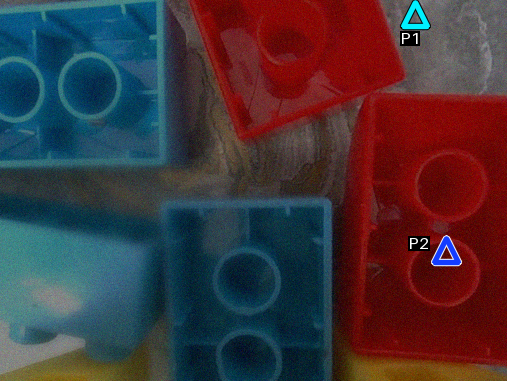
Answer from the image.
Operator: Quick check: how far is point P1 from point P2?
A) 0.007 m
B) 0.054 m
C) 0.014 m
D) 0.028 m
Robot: B
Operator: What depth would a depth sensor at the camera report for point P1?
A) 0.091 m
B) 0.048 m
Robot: A
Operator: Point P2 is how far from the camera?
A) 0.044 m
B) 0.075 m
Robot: B
